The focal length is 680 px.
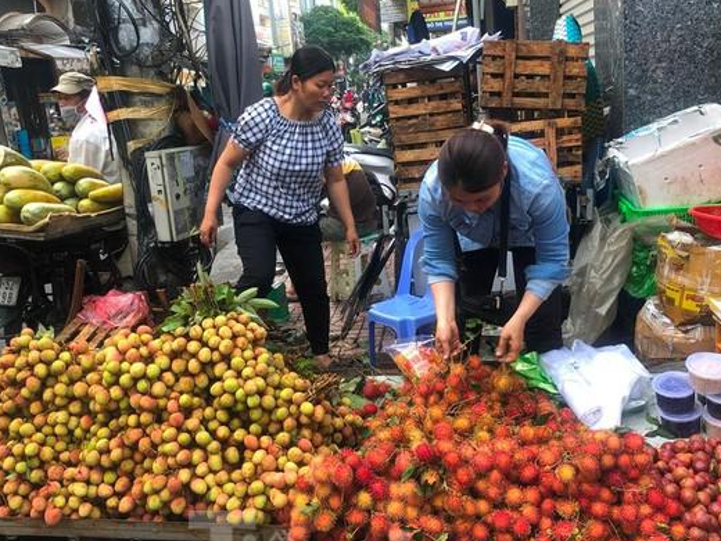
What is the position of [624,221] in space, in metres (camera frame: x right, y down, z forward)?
(1.64, -0.31, 4.21)

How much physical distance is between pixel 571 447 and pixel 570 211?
275 centimetres

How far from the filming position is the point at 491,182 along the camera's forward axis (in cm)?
221

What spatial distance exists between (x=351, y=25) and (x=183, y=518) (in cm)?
4101

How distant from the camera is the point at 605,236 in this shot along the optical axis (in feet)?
13.8

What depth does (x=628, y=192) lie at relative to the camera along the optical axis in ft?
13.7

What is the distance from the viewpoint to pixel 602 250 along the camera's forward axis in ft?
13.7

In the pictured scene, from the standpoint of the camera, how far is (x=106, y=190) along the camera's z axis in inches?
171

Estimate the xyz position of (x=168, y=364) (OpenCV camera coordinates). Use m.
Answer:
(-0.71, 0.35, 2.55)

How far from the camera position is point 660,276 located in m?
3.78

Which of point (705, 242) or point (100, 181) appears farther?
point (100, 181)

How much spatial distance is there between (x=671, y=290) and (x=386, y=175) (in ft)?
9.14

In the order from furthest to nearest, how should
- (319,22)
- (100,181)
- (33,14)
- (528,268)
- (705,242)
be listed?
(319,22) > (33,14) > (100,181) > (705,242) > (528,268)

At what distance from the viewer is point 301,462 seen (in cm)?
242

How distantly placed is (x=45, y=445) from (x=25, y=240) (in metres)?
1.88

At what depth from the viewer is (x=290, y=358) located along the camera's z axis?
3073 mm

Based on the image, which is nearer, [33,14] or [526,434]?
[526,434]

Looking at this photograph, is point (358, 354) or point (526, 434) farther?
point (358, 354)

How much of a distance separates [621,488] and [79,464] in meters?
1.91

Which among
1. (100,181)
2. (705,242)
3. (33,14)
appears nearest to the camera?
(705,242)

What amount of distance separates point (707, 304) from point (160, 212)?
10.4ft

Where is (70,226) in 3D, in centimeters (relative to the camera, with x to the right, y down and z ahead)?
(-166, -25, 395)

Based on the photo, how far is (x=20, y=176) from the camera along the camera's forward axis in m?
4.07
